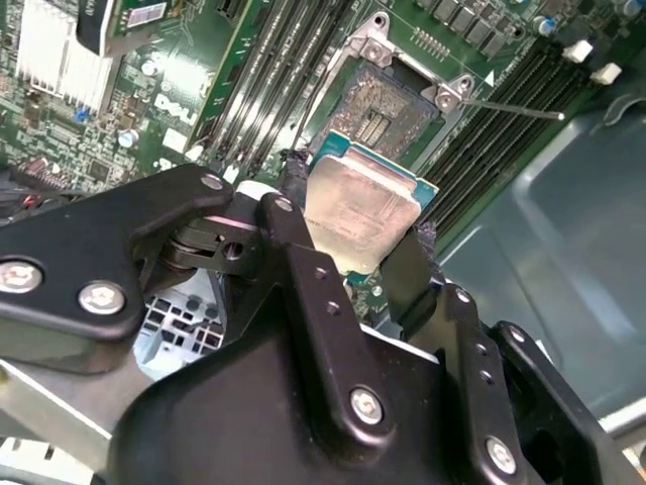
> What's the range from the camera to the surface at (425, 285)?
The z-distance from the camera to the surface at (425, 285) is 0.128 m.
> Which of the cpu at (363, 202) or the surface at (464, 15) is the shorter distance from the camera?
Out of the cpu at (363, 202) and the surface at (464, 15), closest to the camera is the cpu at (363, 202).
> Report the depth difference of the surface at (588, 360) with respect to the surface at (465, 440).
Seen from the camera, the surface at (588, 360) lies further off than the surface at (465, 440) by about 0.086 m.
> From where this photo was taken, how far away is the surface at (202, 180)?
The surface at (202, 180) sits 0.103 m from the camera.
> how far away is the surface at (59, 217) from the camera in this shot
The surface at (59, 217) appears at a camera distance of 0.070 m.
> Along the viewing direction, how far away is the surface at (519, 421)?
The camera sees the surface at (519, 421) at a depth of 0.098 m.
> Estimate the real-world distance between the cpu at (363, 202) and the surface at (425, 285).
The straight-line distance between the cpu at (363, 202) and the surface at (425, 285) is 0.036 m.
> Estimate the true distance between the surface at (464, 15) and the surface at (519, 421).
The direct distance between the surface at (464, 15) and the surface at (519, 421) works out to 0.178 m.
